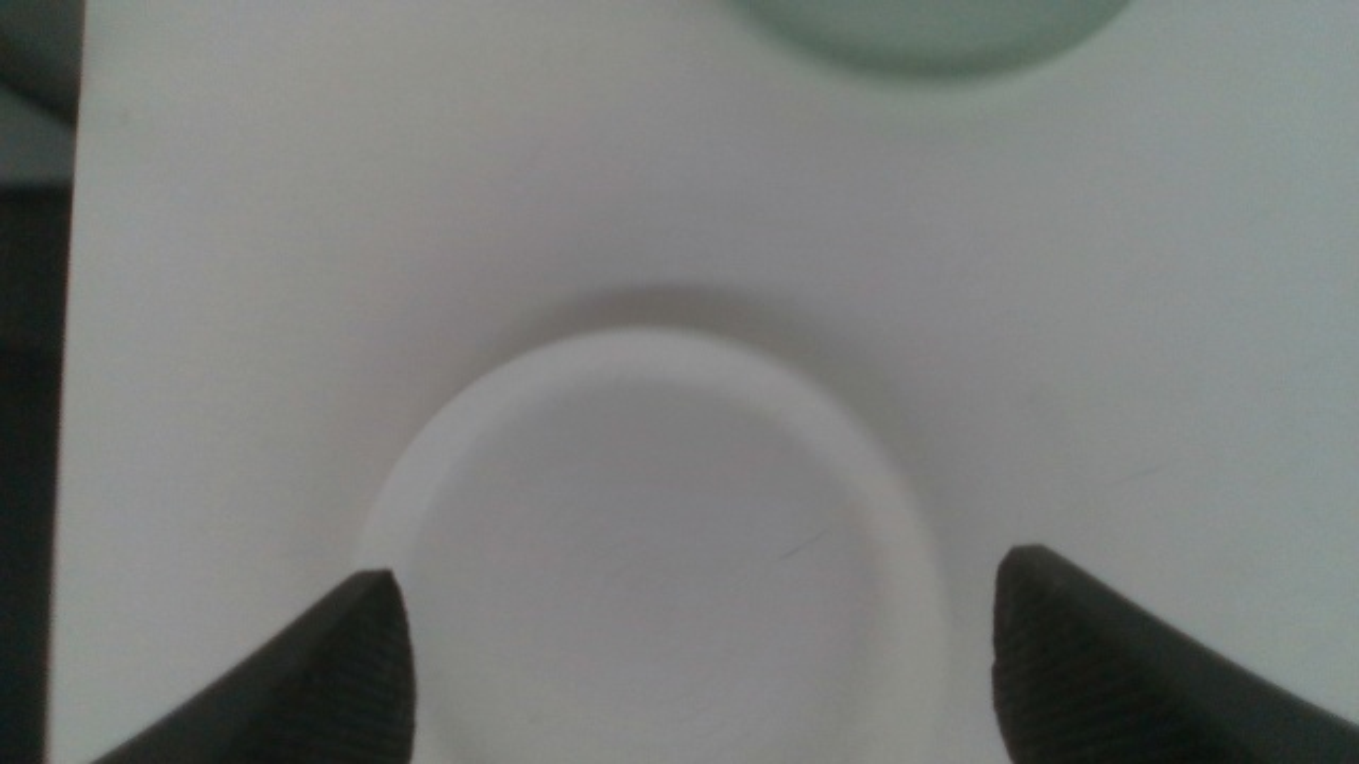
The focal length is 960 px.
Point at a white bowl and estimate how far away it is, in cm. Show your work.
Location: (661, 554)
Edges: (362, 546), (929, 546)
Span in pixels = 929 − 362 = 567 px
Real span ≈ 18.6 cm
Distance = focal length × real span / span in pixels = 960 × 18.6 / 567 = 31.5 cm
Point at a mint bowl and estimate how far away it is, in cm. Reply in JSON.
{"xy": [922, 32], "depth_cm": 34.4}
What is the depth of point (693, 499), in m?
0.320
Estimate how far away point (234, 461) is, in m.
0.330
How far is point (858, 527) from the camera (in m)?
0.316
